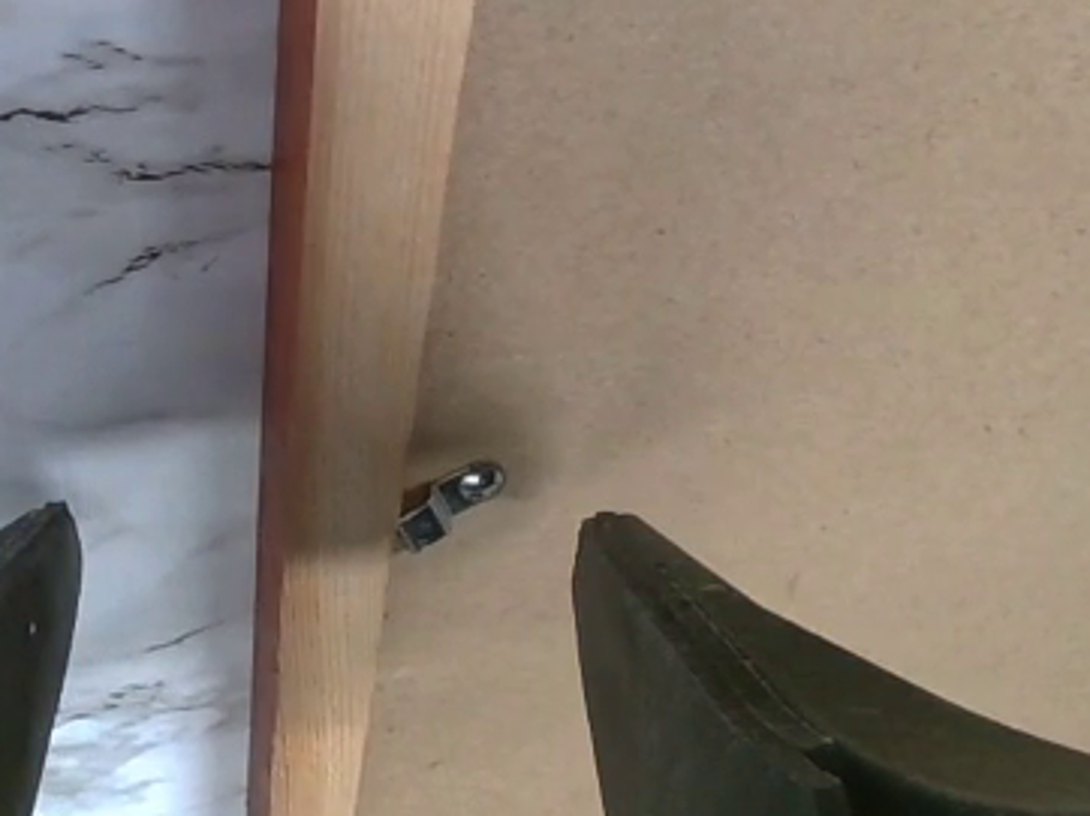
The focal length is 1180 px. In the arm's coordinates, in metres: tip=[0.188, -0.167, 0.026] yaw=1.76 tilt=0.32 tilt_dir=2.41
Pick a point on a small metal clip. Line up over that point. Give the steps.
Small metal clip: pixel (432, 507)
Spot straight below the gripper: (334, 542)
Offset right in the image ≈ 0.014 m
Offset up in the image ≈ -0.001 m
Image right, in the arm's axes = (cos(yaw), sin(yaw)) = (cos(1.76), sin(1.76)) = (-0.188, 0.982)
Image up, in the arm's axes = (-sin(yaw), cos(yaw)) = (-0.982, -0.188)
Move = offset right × image right + offset up × image up = 0.014 × (-0.188, 0.982) + (-0.001) × (-0.982, -0.188) = (-0.002, 0.014) m
Target = tip + move = (0.188, -0.167) + (-0.002, 0.014) = (0.186, -0.153) m
Length of the move = √((-0.002)² + 0.014²) = 0.014 m
Lined up to begin with (within 0.02 m)? 0.014 < 0.02, so yes
